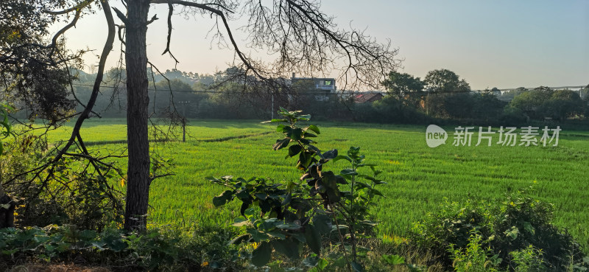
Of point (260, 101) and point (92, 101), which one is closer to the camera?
point (92, 101)

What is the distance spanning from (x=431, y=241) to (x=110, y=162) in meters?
3.81

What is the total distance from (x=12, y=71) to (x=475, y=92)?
4980 centimetres

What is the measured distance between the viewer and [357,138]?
26297 millimetres

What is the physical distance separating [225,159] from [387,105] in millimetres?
34669

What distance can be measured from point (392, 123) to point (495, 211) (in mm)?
44419

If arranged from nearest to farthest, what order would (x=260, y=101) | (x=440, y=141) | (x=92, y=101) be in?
(x=92, y=101)
(x=260, y=101)
(x=440, y=141)

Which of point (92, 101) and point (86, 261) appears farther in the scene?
point (92, 101)

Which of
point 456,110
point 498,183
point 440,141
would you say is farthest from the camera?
point 456,110

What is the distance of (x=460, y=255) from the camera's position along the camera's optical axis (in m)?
3.67

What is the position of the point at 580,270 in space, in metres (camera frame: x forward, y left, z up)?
(3.69, -2.77, -1.30)

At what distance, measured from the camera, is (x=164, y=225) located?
9.19 feet

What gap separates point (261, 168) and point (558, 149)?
1750 cm

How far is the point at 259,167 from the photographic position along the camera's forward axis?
42.2ft

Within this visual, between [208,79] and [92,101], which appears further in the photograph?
[208,79]

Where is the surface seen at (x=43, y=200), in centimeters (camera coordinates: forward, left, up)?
(393, 259, -67)

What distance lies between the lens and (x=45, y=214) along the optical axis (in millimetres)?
3881

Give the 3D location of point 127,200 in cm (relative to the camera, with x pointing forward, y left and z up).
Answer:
(365, 160, -62)

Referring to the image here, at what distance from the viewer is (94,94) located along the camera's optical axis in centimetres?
387

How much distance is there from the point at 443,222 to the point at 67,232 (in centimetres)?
367

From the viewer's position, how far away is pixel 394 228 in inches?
233

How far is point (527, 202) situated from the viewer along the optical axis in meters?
4.08

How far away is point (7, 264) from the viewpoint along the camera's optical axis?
8.36ft
